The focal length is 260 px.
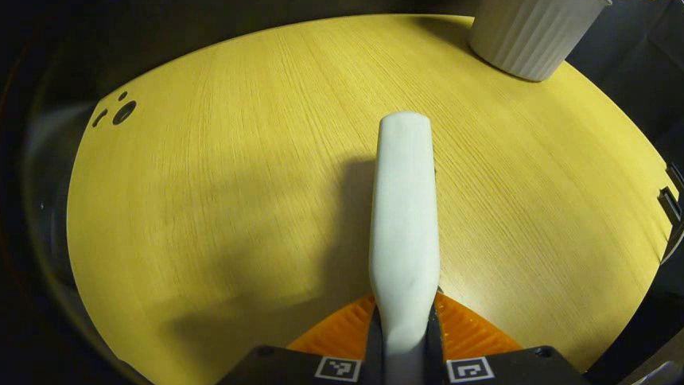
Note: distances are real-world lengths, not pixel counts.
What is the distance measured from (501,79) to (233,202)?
389 millimetres

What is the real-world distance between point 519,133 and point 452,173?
4.78 inches

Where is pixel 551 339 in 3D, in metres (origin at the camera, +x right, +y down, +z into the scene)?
(0.172, 0.159, 0.131)

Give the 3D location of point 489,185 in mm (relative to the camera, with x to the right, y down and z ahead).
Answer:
(135, -6, 206)

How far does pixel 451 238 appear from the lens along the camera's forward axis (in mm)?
186

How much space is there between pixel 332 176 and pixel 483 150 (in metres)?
0.154

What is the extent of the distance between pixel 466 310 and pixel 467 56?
0.396m

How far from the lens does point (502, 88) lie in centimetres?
27.4

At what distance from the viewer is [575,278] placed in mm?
155

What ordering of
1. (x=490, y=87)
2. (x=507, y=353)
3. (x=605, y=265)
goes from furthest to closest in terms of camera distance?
(x=490, y=87) → (x=605, y=265) → (x=507, y=353)

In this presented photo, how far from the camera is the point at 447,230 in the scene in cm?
18.9

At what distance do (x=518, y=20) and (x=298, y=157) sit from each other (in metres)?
0.348

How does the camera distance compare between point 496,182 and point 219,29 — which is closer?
point 496,182

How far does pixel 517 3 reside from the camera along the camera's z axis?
0.181 m

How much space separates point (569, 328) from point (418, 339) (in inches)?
7.48

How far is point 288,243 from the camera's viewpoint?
0.189m

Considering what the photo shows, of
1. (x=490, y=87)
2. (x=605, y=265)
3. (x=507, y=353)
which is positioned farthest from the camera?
(x=490, y=87)

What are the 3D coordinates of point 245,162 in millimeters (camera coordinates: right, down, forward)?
(-90, -29, 220)

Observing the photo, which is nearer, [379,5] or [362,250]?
[362,250]

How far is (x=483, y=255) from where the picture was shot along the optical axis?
0.176 m

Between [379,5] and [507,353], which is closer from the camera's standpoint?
[507,353]

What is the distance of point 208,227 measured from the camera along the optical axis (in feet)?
0.639

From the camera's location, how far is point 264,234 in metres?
0.193
